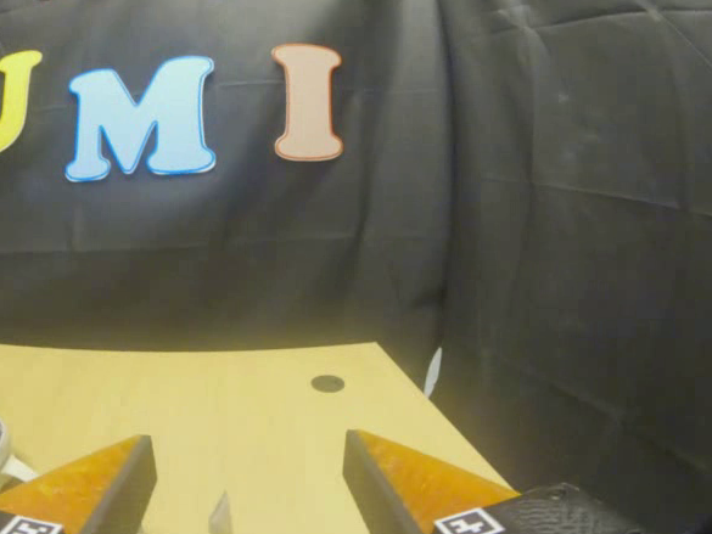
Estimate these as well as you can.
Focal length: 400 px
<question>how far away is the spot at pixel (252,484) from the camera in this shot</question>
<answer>36.3 centimetres.</answer>
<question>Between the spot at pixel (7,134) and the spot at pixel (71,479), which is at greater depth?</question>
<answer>The spot at pixel (7,134).</answer>
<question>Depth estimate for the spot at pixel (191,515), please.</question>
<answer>29.8 centimetres.</answer>
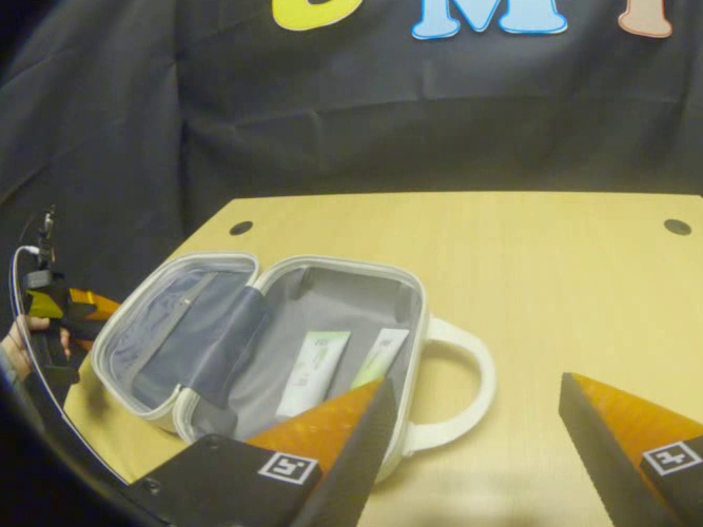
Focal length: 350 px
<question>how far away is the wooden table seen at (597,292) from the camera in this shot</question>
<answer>33.6 centimetres.</answer>
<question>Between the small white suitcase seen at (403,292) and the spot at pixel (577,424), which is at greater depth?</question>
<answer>The small white suitcase seen at (403,292).</answer>
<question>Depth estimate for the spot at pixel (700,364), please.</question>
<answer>19.7 centimetres.</answer>
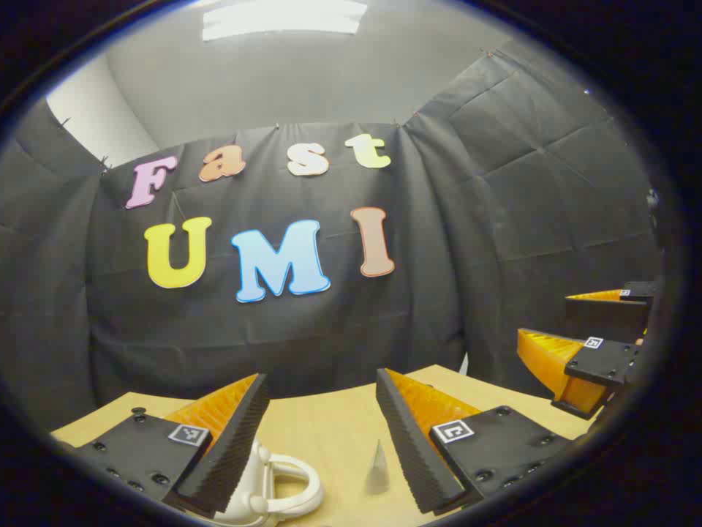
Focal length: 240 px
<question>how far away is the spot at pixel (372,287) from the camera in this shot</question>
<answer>65.7 centimetres.</answer>
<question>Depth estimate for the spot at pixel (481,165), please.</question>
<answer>59.7 centimetres.</answer>
